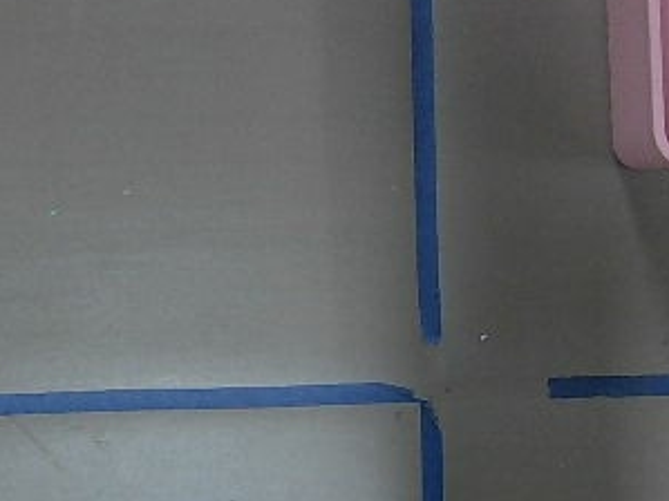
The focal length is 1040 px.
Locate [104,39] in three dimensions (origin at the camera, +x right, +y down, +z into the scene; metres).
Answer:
(-0.106, -0.096, 0.495)

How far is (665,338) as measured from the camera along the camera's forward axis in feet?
1.589

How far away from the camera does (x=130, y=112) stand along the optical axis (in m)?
0.494

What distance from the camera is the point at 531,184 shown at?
48.7 centimetres

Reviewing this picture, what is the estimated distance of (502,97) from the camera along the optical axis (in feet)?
1.603

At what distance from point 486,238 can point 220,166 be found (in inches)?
5.07

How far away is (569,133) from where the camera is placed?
48.7cm

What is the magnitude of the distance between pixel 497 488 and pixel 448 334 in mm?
78

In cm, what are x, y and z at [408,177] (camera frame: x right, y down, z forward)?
(3.4, -3.4, 48.9)

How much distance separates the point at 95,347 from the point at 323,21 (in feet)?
0.610

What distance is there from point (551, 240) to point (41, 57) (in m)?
0.251

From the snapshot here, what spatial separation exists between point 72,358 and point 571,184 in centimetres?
24.9

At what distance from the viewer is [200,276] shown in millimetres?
492

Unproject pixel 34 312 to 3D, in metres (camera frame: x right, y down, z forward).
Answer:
(-0.142, 0.029, 0.494)

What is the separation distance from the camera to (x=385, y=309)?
489 millimetres

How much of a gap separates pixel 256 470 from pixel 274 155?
0.490 ft

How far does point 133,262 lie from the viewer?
0.493m

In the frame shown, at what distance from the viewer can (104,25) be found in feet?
1.623
